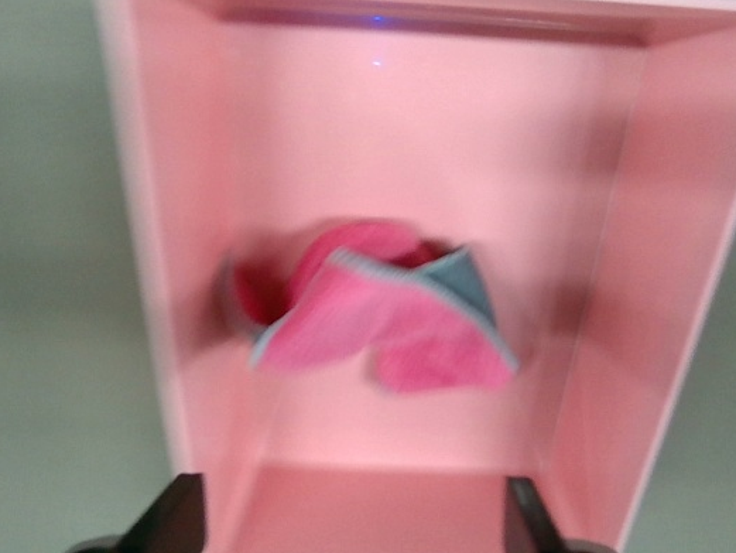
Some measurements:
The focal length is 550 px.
> camera to the cloth located at (379, 320) distance pls
Write "skip" for anything that's not in the picture.
~31.0 cm
> How far is point (493, 6) from where the picture was taken?
~21.9 cm
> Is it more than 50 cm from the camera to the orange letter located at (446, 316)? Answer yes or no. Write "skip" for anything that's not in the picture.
skip
